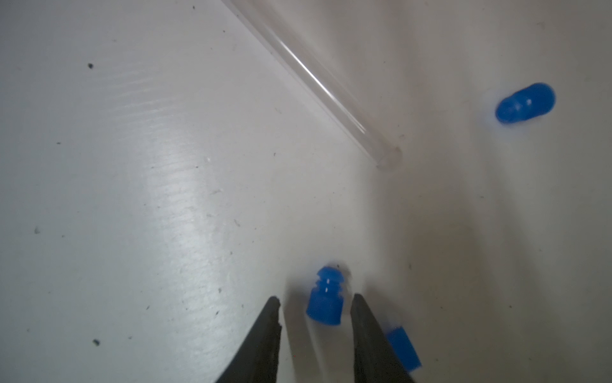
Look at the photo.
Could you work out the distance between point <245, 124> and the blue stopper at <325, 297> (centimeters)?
8.8cm
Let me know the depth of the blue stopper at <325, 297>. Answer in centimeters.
9.8cm
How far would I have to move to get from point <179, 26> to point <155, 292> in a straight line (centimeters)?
12.5cm
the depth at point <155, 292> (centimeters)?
10.2cm
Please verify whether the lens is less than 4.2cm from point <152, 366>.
no
